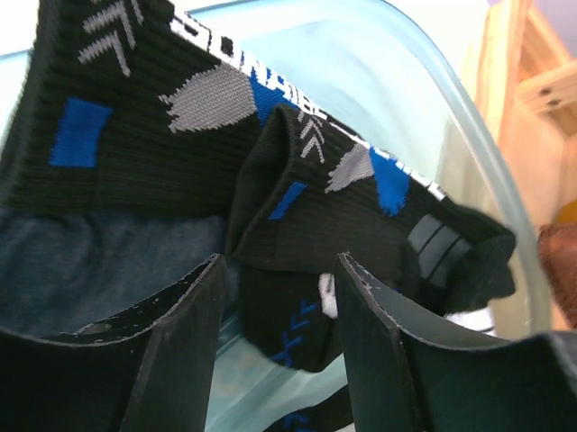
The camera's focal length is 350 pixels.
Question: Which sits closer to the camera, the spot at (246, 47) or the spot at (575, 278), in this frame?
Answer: spot at (575, 278)

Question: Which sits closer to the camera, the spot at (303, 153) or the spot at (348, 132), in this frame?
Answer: spot at (303, 153)

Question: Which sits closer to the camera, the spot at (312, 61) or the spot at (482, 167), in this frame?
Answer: spot at (482, 167)

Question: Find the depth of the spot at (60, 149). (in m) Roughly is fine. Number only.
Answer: 0.11

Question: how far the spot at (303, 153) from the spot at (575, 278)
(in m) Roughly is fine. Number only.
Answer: 0.16

